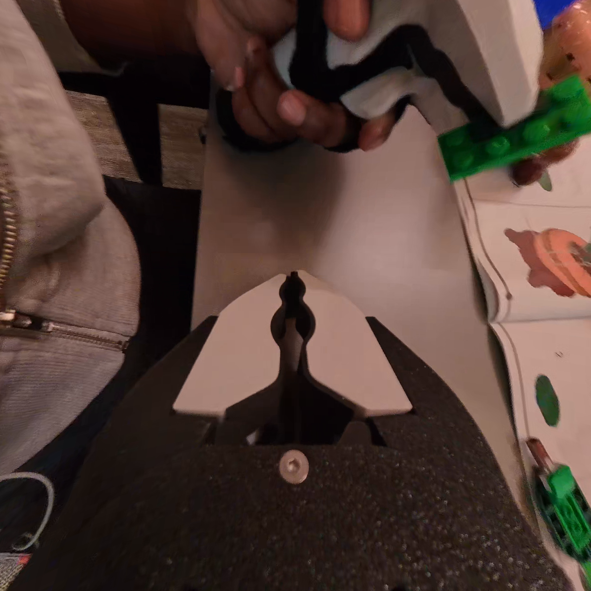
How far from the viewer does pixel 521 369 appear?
0.157 m

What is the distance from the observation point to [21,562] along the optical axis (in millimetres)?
189

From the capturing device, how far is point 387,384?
7.0 cm

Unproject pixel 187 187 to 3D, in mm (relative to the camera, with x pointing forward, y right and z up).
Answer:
(904, -394, 394)

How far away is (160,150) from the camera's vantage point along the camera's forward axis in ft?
1.203

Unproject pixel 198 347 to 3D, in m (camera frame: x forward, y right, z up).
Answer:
(0.081, -0.032, -0.017)

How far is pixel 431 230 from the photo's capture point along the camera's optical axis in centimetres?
17.6

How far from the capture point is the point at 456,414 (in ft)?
0.205

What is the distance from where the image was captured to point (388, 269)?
0.162 meters

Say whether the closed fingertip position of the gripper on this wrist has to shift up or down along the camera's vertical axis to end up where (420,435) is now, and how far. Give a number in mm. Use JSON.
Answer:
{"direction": "down", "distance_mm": 43}

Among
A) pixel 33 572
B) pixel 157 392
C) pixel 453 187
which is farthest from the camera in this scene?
pixel 453 187

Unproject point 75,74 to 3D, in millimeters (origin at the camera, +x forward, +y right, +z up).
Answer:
(221, -196, 196)

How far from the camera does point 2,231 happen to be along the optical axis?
4.04 inches

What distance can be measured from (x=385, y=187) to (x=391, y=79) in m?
0.080

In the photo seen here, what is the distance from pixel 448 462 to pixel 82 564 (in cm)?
6.8

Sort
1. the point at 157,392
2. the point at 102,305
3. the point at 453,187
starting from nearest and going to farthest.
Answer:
1. the point at 157,392
2. the point at 102,305
3. the point at 453,187

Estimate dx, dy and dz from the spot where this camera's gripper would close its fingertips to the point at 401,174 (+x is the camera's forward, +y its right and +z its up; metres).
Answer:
(0.040, 0.080, 0.079)

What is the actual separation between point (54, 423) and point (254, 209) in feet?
0.584

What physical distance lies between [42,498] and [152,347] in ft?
0.401

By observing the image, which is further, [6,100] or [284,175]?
[284,175]

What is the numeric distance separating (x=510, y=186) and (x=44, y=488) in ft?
1.363

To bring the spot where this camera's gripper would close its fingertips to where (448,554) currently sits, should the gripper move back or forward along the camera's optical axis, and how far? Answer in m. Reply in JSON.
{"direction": "back", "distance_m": 0.104}

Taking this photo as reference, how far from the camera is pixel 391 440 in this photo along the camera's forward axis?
57 millimetres

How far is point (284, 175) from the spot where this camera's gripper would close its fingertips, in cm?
7.3

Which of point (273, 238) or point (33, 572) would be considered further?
point (273, 238)

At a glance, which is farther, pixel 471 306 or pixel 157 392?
pixel 471 306

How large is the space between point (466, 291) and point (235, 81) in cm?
18.6
